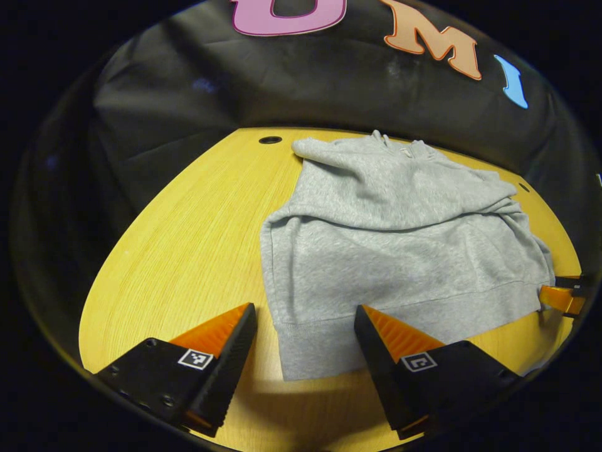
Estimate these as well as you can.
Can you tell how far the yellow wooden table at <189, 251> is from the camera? That's 19.7 cm.
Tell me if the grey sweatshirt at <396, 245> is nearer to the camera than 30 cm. yes
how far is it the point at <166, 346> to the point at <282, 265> Approximately 12.2 cm.
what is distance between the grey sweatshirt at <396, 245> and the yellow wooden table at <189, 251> Somewhere around 21.8 cm.
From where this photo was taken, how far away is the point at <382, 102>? About 39.5 cm from the camera.
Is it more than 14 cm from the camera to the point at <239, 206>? yes
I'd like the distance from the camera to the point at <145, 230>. Roughly 22.0 cm from the viewpoint.
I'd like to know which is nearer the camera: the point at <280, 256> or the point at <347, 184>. Going with the point at <280, 256>.
